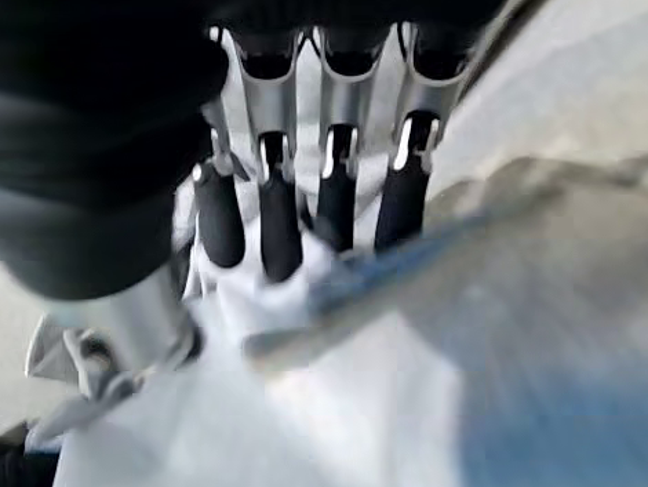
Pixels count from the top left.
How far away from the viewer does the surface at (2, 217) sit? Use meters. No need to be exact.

0.06

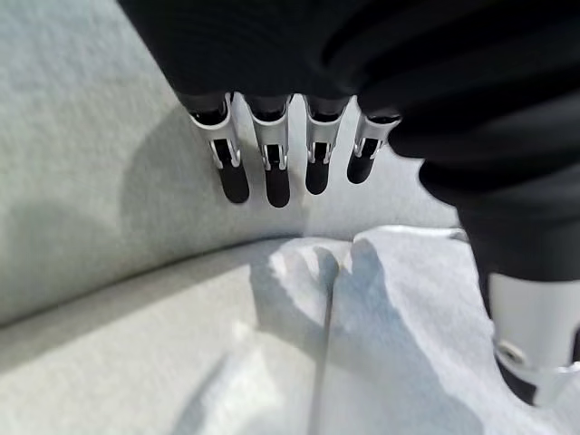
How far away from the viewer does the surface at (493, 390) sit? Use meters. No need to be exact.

0.11

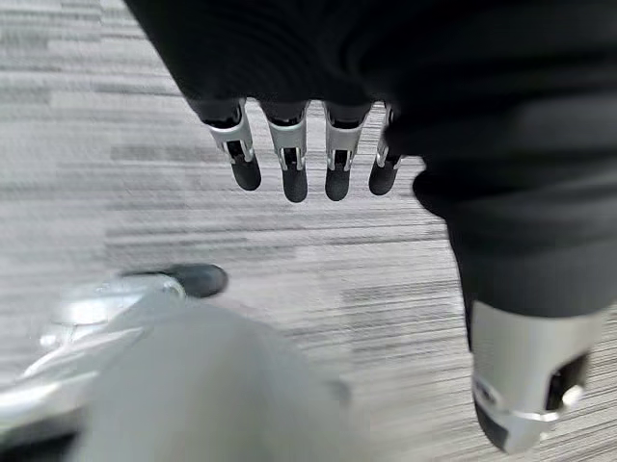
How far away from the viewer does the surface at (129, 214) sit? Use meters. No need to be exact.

0.52

